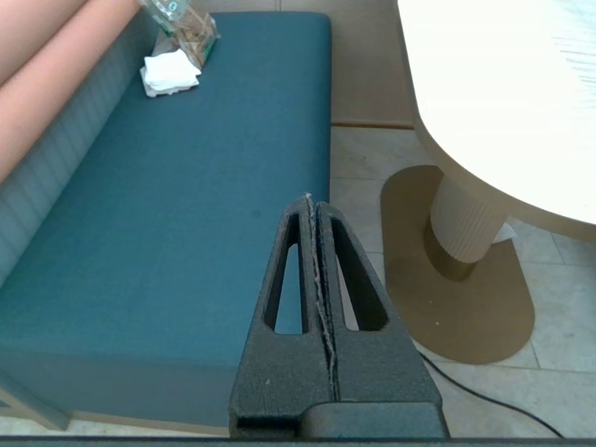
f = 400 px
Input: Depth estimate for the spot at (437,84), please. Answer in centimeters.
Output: 46.9 centimeters
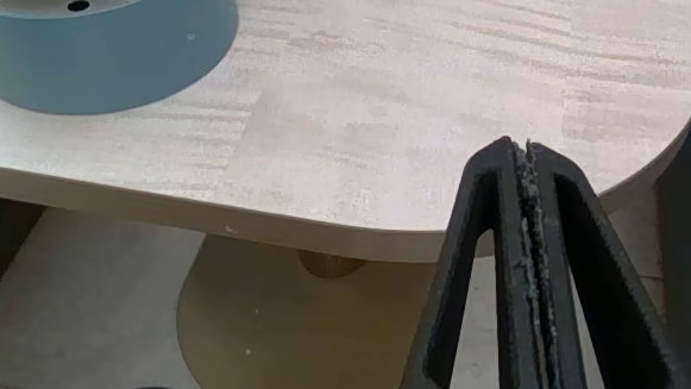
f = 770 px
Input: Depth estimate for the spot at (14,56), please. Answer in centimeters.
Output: 31.8 centimeters
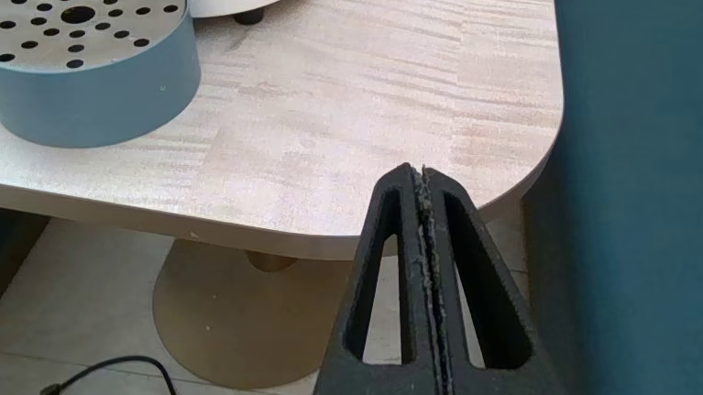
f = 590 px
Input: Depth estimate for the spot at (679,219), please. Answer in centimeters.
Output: 72.3 centimeters
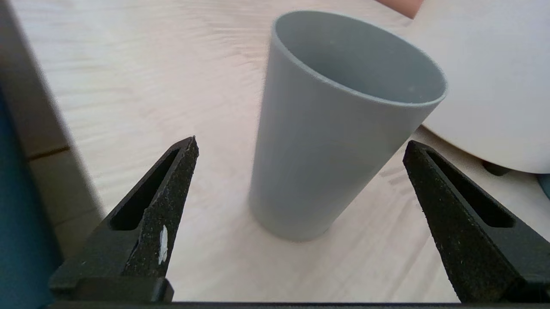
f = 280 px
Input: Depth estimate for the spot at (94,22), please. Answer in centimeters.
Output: 35.5 centimeters
